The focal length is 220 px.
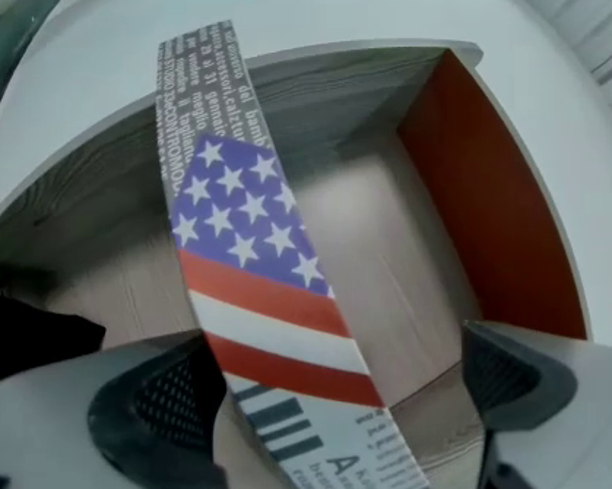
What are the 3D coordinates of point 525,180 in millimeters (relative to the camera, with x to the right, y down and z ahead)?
(167, -45, 113)

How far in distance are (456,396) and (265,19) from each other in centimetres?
66.2

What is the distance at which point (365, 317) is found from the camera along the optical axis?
0.220 meters

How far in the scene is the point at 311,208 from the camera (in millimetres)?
233

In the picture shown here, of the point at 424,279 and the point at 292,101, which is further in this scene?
the point at 424,279

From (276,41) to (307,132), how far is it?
252 millimetres

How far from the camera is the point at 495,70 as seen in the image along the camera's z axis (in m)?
0.294

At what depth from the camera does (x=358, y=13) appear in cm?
30.0

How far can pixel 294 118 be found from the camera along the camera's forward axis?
16.9cm

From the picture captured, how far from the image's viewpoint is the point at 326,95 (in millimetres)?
151

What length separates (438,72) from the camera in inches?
5.50

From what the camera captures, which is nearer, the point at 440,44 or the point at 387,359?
the point at 440,44

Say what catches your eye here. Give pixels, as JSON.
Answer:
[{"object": "book", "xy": [257, 266]}]

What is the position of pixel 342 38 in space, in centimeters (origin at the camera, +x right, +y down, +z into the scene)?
(4.8, -36.1, 28.6)

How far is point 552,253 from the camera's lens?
0.110m

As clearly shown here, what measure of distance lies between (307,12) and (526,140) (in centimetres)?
51.6

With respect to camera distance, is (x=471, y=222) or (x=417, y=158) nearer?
(x=471, y=222)

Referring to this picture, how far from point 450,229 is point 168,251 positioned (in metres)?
0.320
